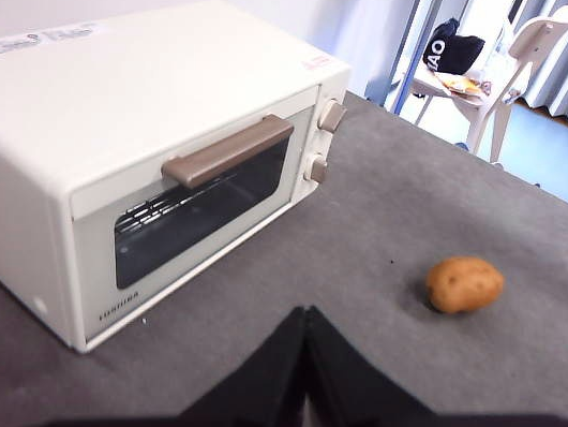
(1) What's the approach-axis offset to the handle located at 193,170 from the fingertips (cm)? No need to be exact. Spell it out.
Solution: Twenty-five centimetres
(2) How far should you strafe to line up with the handle located at 193,170 (cm)? No need to be exact. Spell it out.
Solution: Eight centimetres to the left
